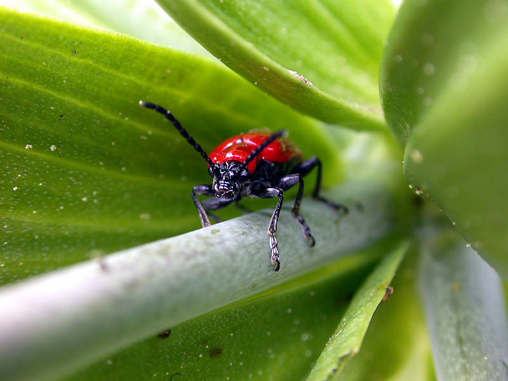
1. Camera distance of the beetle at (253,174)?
0.036 m.
